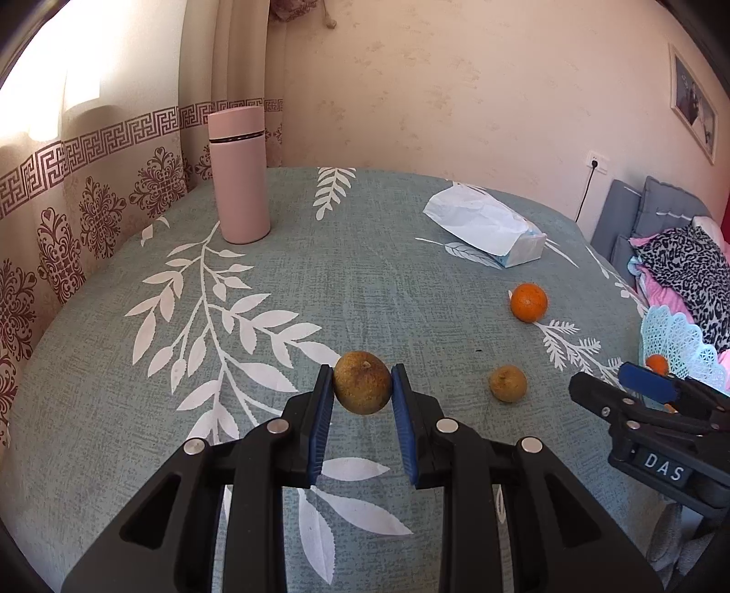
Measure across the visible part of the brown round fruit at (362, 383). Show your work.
True size ~ 2.8 cm
Endpoints: (360, 351), (364, 415)
Size in pixels = sqrt((364 - 360)**2 + (415 - 351)**2) = 64 px
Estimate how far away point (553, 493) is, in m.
0.045
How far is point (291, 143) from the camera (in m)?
0.988
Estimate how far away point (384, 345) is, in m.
0.216
